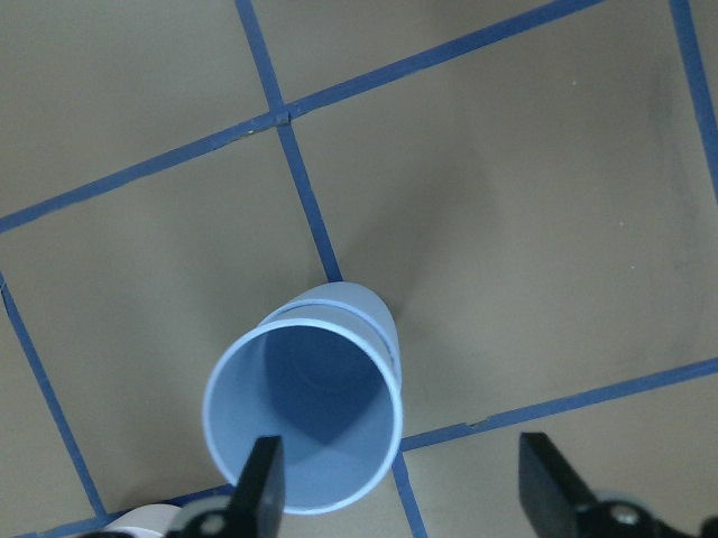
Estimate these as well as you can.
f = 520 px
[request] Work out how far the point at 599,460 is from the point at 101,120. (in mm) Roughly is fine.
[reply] about 401 millimeters
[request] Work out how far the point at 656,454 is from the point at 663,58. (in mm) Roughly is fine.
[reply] about 246 millimeters
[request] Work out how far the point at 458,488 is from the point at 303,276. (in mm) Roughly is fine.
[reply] about 182 millimeters
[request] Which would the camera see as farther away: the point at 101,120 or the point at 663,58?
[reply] the point at 101,120
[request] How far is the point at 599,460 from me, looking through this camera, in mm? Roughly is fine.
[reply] about 345 millimeters
